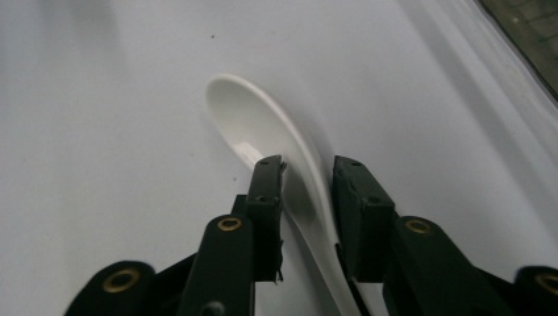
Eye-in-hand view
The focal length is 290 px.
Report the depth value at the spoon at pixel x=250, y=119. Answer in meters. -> Depth: 0.105 meters.
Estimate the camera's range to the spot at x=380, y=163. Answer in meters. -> About 0.112 meters from the camera.
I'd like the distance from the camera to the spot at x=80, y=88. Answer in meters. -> About 0.135 meters.
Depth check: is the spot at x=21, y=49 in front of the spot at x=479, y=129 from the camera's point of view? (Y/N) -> N
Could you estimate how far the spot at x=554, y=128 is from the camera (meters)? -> About 0.110 meters.
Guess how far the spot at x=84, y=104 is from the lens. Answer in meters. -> Approximately 0.132 meters.
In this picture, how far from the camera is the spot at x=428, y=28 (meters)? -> Approximately 0.128 meters.
